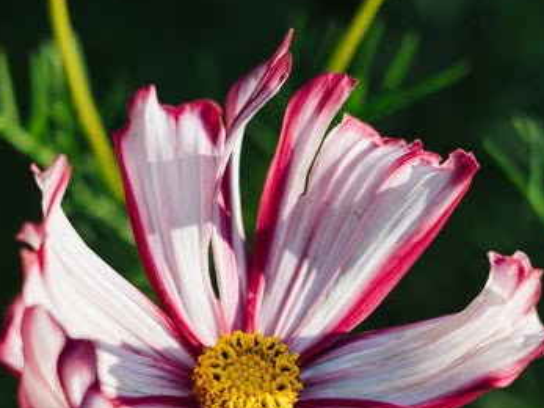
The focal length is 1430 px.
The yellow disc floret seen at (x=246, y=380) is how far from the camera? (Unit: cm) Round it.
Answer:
18 cm from the camera.
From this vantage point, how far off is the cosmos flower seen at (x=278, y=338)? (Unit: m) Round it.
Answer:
About 0.19 m from the camera.
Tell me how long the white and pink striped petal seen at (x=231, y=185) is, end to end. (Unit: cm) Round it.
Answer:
I'd say 4 cm.
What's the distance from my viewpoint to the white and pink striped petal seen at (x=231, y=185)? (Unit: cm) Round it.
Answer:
I'd estimate 19 cm.
